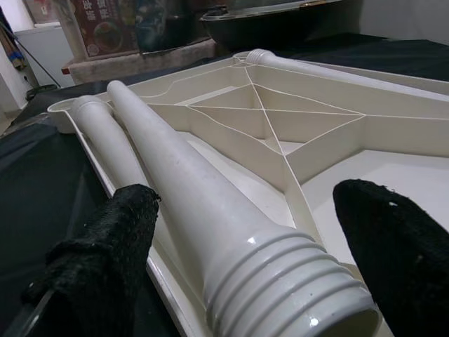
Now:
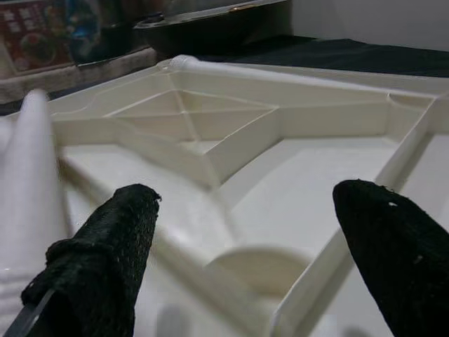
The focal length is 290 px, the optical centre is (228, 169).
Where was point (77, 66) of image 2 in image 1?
[141, 54]
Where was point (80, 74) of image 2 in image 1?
[143, 62]
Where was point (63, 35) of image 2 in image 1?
[131, 24]
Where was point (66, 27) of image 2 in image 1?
[136, 16]
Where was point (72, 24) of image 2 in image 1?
[141, 14]
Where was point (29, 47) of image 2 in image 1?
[101, 34]
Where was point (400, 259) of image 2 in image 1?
on the gripper
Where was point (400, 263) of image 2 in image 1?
on the gripper
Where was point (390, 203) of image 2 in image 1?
on the gripper
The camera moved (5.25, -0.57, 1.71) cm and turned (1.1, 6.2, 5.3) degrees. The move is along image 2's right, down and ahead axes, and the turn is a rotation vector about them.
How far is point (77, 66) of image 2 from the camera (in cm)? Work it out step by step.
Same point in image 1: (141, 54)
Lens distortion: small
Without the rotation = (141, 54) rotated by (-1.1, -6.2, -5.3) degrees = (96, 66)
Parallax in x = 96 - 77 = 19 px
Pixels from centre = 96 - 228 = -132 px
Depth = (focal length * move right - pixels from centre * move ahead) / parallax = (290 * 5.25 - (-132) * 1.71) / 19 = (1522.5 - (-225.72)) / 19 = 1748.22 / 19 = 92.0 cm
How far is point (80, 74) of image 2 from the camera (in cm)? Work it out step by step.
Same point in image 1: (143, 62)
Lens distortion: small
Without the rotation = (143, 62) rotated by (-1.1, -6.2, -5.3) degrees = (99, 74)
Parallax in x = 99 - 80 = 19 px
Pixels from centre = 99 - 228 = -129 px
Depth = (focal length * move right - pixels from centre * move ahead) / parallax = (290 * 5.25 - (-129) * 1.71) / 19 = (1522.5 - (-220.59)) / 19 = 1743.09 / 19 = 91.7 cm
